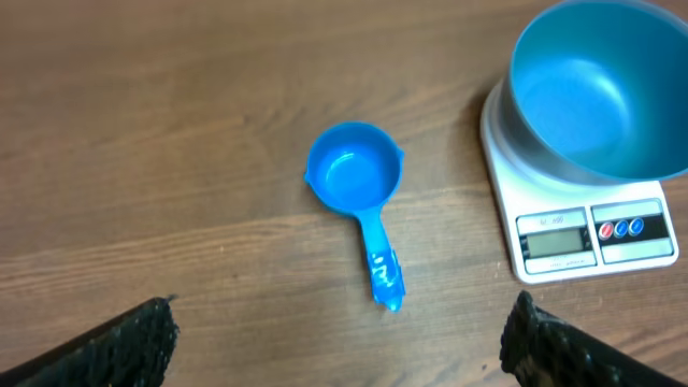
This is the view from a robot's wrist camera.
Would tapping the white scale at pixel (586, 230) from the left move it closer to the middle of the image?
no
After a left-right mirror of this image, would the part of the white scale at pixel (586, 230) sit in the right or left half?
left
